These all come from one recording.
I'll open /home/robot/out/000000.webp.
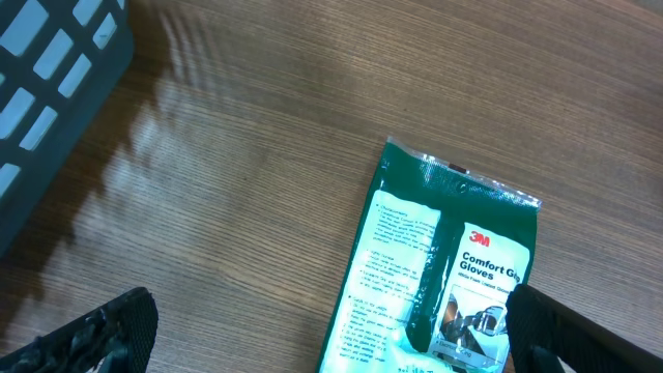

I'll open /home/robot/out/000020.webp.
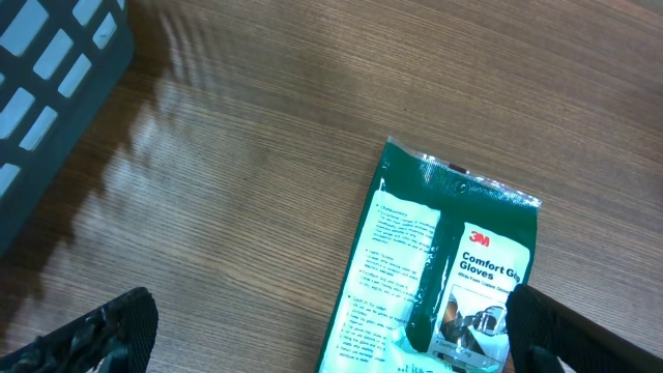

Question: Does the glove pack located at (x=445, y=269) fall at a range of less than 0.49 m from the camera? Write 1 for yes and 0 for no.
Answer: 1

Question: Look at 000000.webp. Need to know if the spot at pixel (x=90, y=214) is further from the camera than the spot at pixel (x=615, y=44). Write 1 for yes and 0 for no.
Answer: 0

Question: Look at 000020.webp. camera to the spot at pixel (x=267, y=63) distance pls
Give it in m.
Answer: 0.273 m

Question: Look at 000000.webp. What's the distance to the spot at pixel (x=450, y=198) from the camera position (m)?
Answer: 0.259 m

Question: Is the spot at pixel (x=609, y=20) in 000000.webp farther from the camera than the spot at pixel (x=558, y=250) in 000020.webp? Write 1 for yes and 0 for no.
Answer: 1

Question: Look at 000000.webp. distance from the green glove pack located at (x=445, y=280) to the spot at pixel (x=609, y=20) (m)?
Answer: 0.318 m

